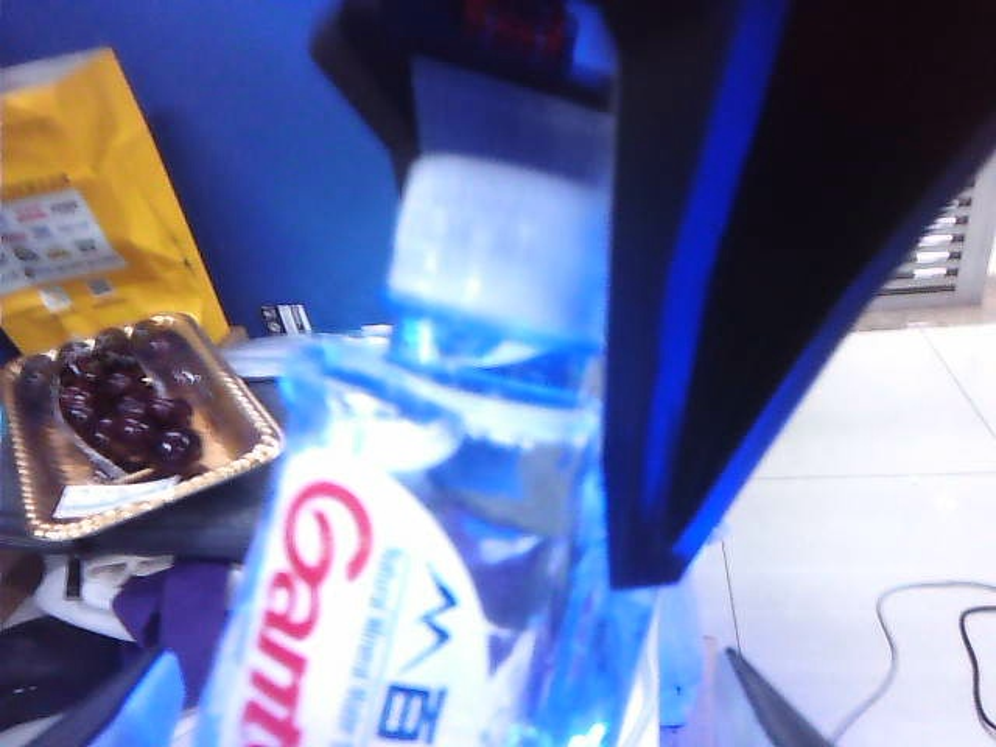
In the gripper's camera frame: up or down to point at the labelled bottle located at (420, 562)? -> up
